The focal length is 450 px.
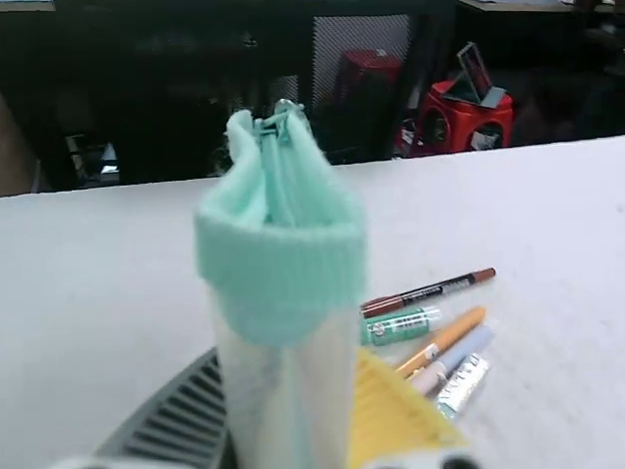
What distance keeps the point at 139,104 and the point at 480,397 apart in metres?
0.517

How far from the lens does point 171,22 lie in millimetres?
484

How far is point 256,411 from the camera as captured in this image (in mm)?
115

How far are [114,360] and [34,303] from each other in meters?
0.089

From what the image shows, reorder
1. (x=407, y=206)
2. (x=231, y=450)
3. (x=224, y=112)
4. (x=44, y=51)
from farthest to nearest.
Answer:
(x=44, y=51), (x=224, y=112), (x=407, y=206), (x=231, y=450)

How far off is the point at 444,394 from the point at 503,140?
176.6 cm

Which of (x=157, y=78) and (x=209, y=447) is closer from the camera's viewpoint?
(x=209, y=447)

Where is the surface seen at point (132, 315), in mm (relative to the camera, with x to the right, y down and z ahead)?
(-135, 61, 338)

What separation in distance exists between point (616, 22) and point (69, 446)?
2.102 m

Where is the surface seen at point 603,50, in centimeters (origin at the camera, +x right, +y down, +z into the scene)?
(107.0, -67.8, 165.7)

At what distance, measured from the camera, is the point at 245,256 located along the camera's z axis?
3.58 inches

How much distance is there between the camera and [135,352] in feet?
1.024

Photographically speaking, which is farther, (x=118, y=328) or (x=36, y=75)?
(x=36, y=75)

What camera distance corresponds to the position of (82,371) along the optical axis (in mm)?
297

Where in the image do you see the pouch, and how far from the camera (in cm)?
(282, 284), 9.2 cm

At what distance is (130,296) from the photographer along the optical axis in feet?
1.157

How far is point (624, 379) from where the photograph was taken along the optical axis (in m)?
0.322

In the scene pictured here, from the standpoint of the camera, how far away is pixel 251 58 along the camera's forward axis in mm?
548
